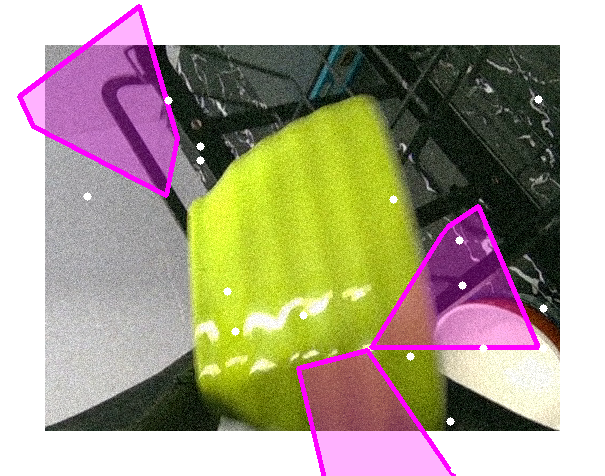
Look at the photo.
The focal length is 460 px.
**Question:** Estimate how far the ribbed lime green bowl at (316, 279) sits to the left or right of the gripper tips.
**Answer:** From here, 0.003 m right.

